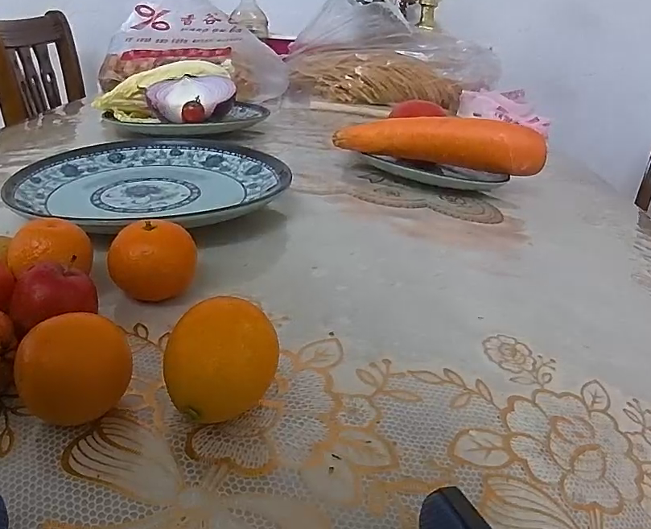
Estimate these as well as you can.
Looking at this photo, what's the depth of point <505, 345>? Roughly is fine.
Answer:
around 20 cm
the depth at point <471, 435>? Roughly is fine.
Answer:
around 15 cm
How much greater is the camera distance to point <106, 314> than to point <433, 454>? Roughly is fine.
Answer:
around 4 cm
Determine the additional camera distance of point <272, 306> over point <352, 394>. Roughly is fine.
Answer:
around 4 cm
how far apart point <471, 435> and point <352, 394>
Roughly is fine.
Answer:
around 4 cm
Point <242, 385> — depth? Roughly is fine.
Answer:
around 12 cm
